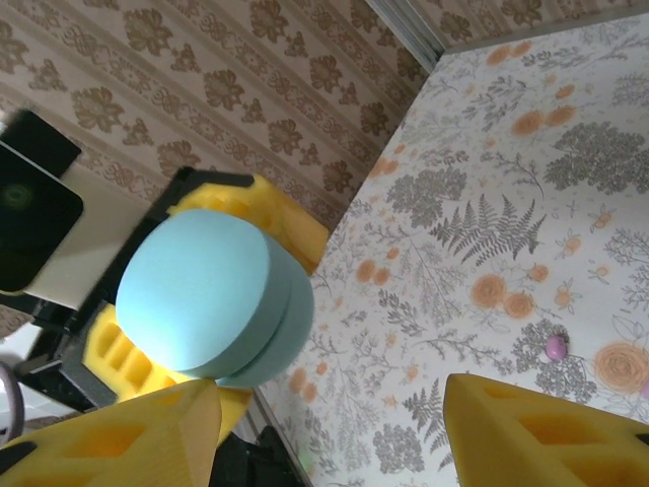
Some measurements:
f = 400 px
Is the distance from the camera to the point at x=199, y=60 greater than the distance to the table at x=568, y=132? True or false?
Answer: True.
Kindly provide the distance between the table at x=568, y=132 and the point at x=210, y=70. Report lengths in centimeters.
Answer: 53.9 cm.
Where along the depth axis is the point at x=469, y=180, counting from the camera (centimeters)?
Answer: 55.2 cm.
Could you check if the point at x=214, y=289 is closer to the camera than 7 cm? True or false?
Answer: False.
